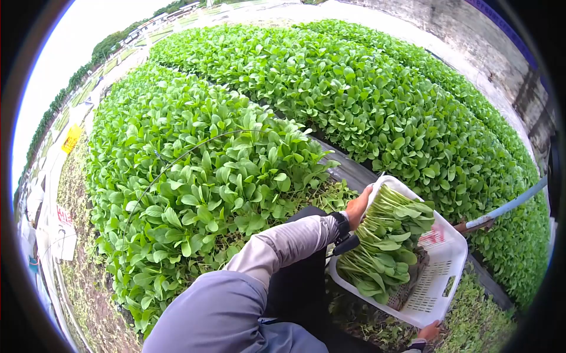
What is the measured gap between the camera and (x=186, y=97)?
40.18 inches

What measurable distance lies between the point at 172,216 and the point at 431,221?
94.0 cm

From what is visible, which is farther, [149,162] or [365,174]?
[365,174]

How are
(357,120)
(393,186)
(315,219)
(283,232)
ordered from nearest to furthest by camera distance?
(283,232)
(315,219)
(393,186)
(357,120)

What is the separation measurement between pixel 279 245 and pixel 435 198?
113.2 centimetres

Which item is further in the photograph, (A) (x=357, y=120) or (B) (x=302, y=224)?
(A) (x=357, y=120)

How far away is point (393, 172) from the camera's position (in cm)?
100.2

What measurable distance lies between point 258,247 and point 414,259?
0.482m

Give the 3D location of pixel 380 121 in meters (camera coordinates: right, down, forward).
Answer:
(0.599, -0.347, 1.000)

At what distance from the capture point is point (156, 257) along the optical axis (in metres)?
0.548

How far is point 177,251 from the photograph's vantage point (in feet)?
2.148

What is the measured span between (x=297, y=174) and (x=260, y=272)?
0.625 meters

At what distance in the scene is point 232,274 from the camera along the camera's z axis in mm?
234

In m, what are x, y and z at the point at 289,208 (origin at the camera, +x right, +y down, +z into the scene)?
(0.014, 0.151, 0.835)

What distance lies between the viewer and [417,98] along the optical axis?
1.100 meters

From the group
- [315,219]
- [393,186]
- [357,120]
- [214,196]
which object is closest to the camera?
[315,219]

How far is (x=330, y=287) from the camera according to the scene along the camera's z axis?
0.731 meters

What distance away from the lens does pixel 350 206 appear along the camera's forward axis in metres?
0.470

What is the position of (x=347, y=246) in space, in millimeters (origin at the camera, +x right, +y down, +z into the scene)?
(152, 177, 411)

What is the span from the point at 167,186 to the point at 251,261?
0.586m

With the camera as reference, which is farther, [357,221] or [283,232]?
[357,221]

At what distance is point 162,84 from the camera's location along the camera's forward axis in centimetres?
118.7

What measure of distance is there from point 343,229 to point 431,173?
847mm
